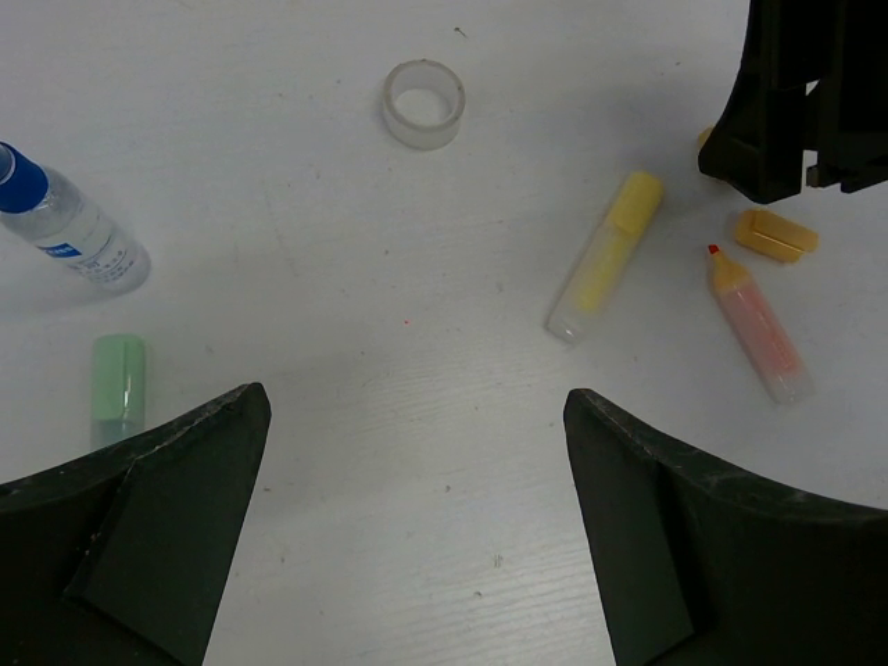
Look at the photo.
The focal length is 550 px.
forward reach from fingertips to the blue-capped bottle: 10 cm.
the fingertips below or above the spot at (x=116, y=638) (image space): Above.
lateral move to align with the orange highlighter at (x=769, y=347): 20 cm to the right.
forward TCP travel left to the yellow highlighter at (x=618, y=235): 17 cm.
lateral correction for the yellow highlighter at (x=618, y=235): Right.
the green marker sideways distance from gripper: 16 cm to the left.
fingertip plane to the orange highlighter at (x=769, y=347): 12 cm.
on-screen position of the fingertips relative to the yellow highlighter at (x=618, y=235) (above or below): Below.
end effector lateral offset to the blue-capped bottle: 15 cm to the left.
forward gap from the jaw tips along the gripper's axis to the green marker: 9 cm.
